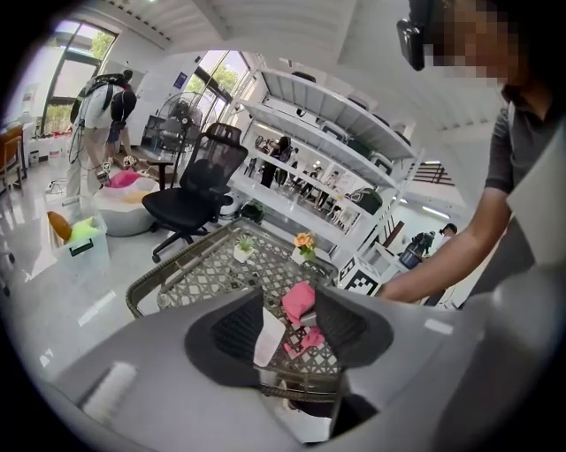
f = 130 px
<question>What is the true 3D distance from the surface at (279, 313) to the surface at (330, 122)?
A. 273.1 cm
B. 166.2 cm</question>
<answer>B</answer>
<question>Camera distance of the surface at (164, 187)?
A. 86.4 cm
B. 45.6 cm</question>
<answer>A</answer>
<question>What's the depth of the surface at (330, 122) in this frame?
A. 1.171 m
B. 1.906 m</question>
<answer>A</answer>
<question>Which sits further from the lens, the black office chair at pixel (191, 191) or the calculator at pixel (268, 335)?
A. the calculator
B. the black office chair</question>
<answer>B</answer>
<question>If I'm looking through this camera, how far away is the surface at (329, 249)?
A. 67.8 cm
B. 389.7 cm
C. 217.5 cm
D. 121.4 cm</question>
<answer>C</answer>
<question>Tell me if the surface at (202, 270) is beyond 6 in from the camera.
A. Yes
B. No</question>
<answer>A</answer>
